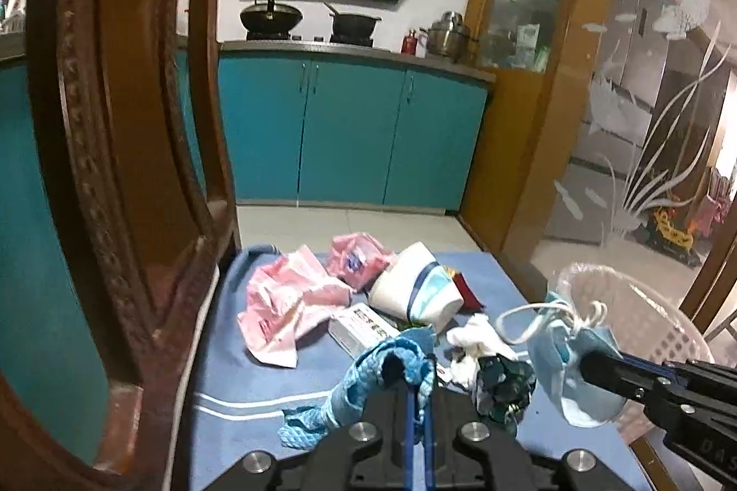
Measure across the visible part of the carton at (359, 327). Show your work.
Real size ≈ 5.2 cm
Opposite edges: (336, 341), (380, 316)
Size in pixels = √((380 - 336)² + (341 - 316)²) = 51 px
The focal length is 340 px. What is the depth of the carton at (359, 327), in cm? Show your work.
Distance from the camera = focal length × real size / size in pixels = 340 × 5.2 / 51 = 34.7 cm
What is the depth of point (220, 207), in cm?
33.6
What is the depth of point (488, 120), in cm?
150.5
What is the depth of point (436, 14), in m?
1.53
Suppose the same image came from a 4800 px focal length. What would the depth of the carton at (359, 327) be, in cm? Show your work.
Distance from the camera = focal length × real size / size in pixels = 4800 × 5.2 / 51 = 489.4 cm
